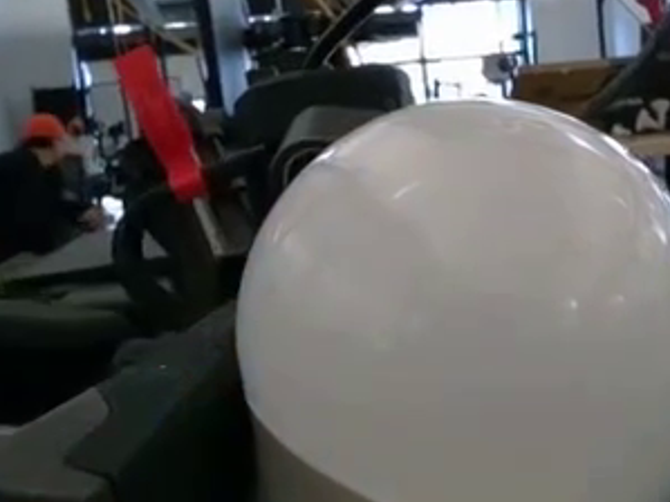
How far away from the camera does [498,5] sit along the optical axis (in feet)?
17.989

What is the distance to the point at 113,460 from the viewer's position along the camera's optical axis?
0.209 ft

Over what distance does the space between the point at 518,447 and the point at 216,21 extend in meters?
1.010

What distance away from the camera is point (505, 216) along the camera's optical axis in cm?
7.9

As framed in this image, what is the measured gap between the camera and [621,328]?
75mm

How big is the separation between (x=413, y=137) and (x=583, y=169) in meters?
0.020

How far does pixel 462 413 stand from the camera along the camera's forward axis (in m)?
0.075

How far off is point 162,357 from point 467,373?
0.035 m

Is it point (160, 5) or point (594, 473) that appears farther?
point (160, 5)

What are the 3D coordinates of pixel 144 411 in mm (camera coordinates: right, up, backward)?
(-18, -15, -72)

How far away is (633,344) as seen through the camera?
7.5 centimetres

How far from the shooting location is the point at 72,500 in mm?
57

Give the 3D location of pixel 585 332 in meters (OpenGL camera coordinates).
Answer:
(0.026, -0.008, -0.074)

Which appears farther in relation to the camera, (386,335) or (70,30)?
(70,30)

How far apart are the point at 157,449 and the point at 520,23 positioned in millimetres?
5868

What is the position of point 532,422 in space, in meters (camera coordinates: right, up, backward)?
(0.020, -0.017, -0.074)

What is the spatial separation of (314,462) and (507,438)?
0.020 meters

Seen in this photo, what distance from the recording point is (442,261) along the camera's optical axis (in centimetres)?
7.7

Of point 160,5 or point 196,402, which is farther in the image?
point 160,5

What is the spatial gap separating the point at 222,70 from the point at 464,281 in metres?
0.973

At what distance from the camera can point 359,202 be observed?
0.084m
